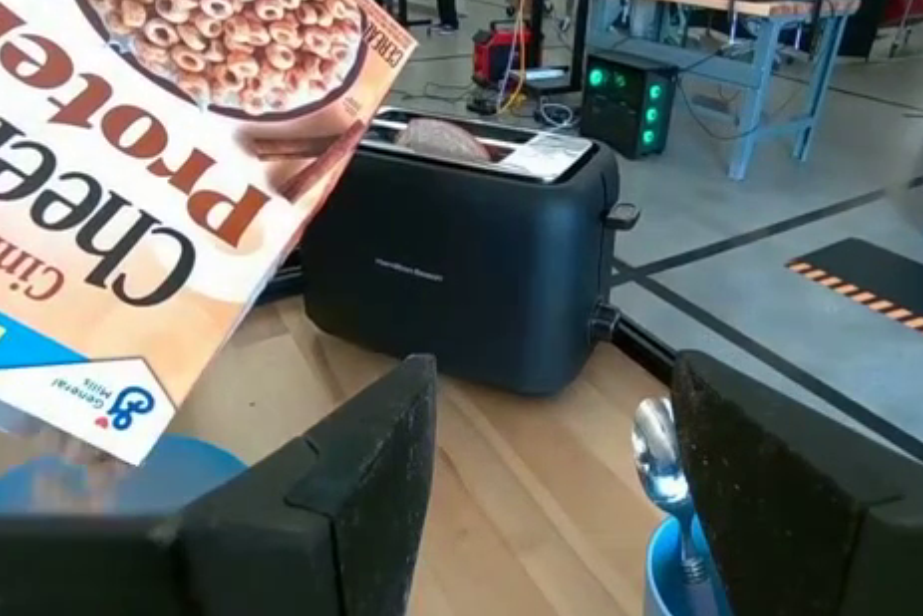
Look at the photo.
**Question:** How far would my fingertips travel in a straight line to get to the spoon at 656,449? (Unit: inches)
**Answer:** Roughly 7.7 inches.

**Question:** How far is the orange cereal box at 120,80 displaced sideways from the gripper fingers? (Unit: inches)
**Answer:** 7.3 inches left, approximately.

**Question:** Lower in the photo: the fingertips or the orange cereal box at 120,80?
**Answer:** The fingertips are lower in the photo.

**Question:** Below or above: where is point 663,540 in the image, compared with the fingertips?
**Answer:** In the image, point 663,540 is below the fingertips.

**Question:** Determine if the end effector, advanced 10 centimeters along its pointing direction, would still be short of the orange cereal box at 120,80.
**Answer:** yes

